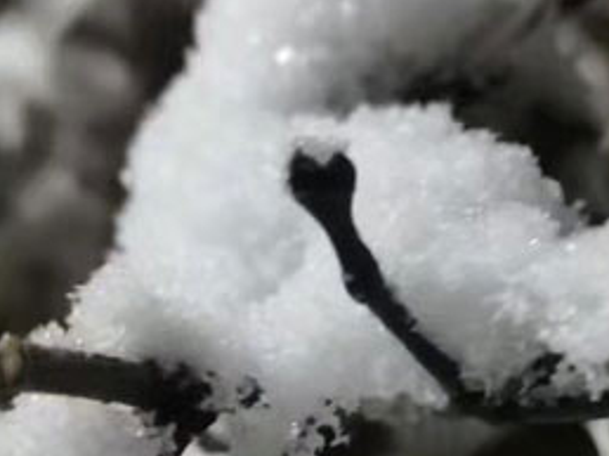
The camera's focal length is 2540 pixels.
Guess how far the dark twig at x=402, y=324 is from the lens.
25.8 centimetres.
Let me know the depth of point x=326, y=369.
26.9 centimetres.
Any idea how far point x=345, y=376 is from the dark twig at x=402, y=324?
1.4 centimetres.
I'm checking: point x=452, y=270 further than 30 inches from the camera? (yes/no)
No.
